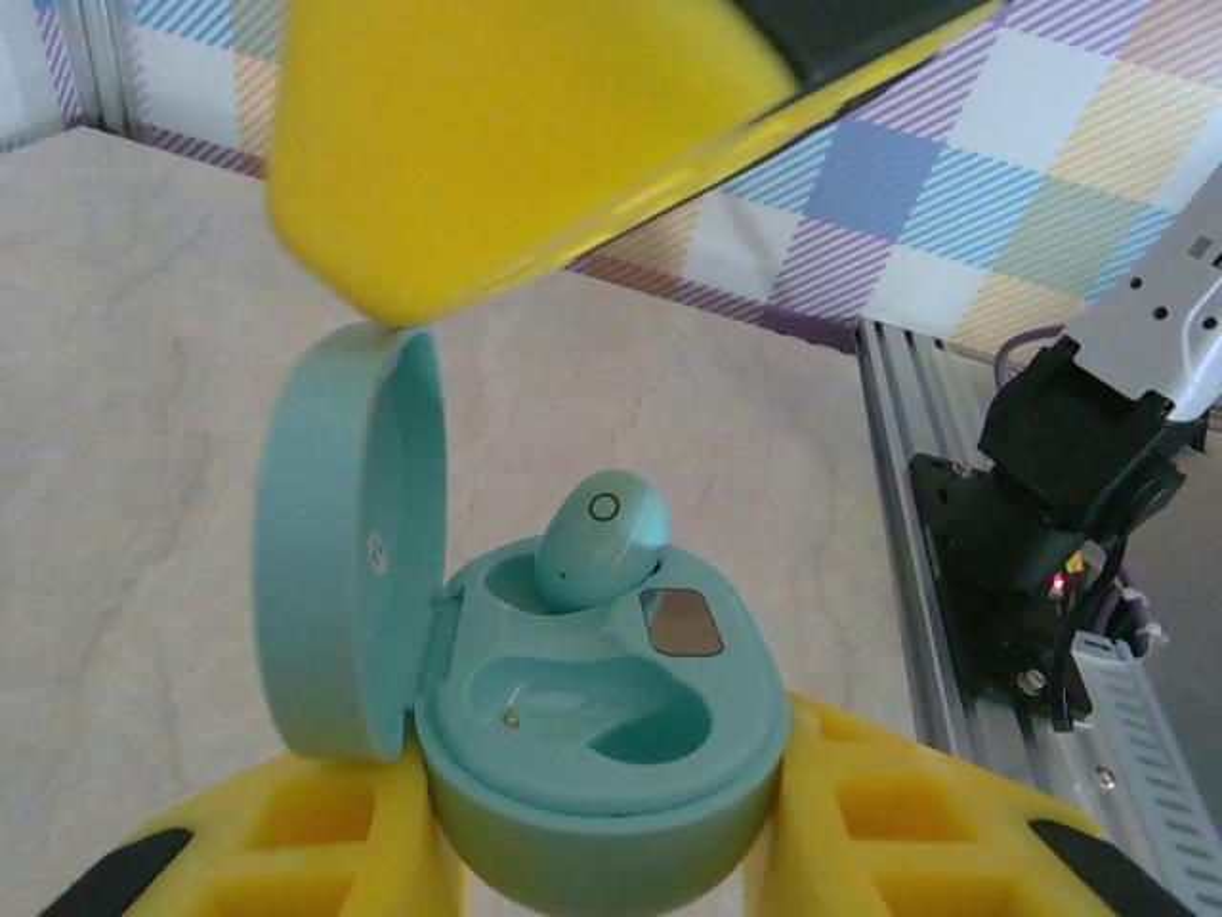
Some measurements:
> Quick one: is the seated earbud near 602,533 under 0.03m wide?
yes
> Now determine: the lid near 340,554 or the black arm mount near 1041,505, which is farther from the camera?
The black arm mount is further.
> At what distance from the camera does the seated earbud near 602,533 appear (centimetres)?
About 9.3cm.
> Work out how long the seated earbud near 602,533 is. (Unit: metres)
About 0.020m, I think.
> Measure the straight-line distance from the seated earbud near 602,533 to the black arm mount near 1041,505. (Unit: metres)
Close to 0.387m.
